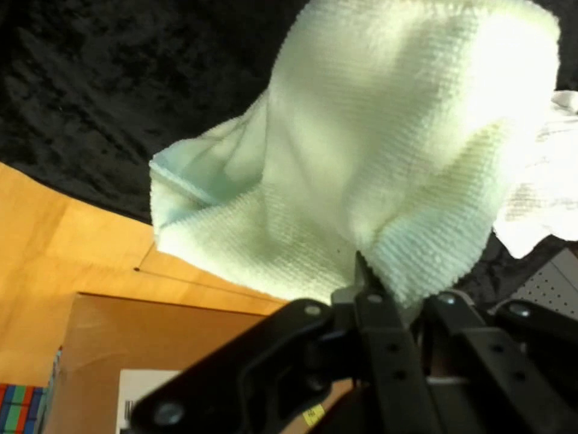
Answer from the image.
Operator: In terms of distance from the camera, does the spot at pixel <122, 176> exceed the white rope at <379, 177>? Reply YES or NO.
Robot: The camera can't see the white rope from here.
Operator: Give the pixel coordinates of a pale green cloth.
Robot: <327, 150>
